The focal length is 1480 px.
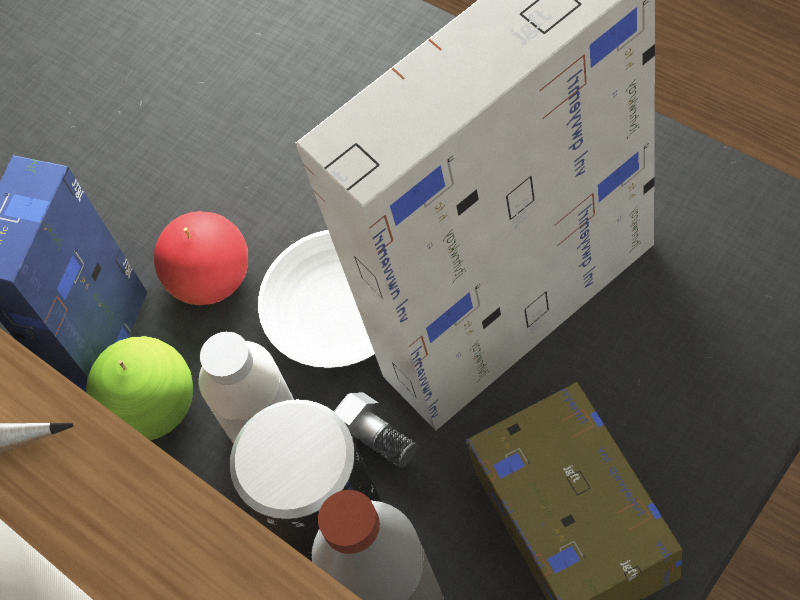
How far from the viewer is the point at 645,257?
100.9cm

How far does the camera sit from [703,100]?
1.787m

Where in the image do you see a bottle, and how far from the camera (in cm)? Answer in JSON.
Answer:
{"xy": [238, 380], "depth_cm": 90.2}

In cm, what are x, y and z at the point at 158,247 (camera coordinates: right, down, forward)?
(-16.5, -3.6, 101.1)

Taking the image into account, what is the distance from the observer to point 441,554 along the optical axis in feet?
3.060

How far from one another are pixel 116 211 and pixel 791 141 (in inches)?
37.05

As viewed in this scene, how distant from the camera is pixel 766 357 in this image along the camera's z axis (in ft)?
3.156

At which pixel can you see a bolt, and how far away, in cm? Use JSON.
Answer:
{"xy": [375, 429], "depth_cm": 95.1}

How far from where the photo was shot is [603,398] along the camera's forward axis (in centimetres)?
96.5

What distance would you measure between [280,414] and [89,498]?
229mm

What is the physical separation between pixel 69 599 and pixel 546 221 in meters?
0.507

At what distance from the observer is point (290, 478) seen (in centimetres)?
85.2

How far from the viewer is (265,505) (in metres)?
0.847

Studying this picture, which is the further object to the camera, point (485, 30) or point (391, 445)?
point (391, 445)

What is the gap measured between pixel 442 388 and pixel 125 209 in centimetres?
30.4

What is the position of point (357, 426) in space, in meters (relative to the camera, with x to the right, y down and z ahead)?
(-0.027, 0.082, 0.956)

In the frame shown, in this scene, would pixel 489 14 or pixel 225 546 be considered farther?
pixel 489 14

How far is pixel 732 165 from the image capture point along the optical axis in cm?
103.2

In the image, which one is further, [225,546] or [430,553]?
[430,553]
